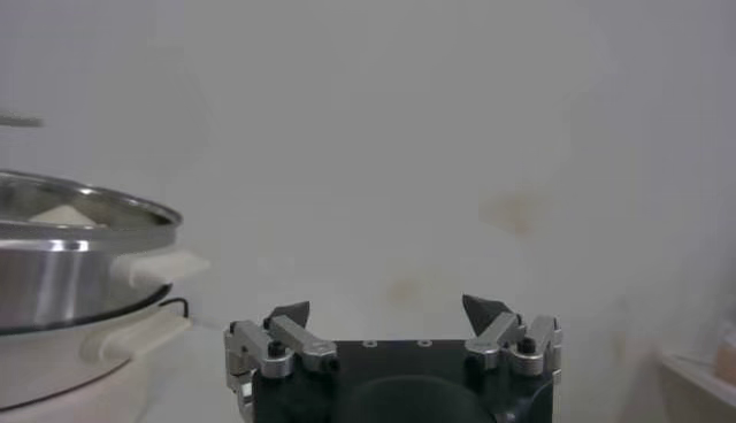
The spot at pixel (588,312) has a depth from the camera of 0.61 m.
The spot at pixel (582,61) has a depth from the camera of 0.58 m.
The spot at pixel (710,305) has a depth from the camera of 0.58 m.
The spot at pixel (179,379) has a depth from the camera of 0.50 m.
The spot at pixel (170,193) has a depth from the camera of 0.68 m.
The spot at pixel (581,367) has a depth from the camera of 0.61 m.
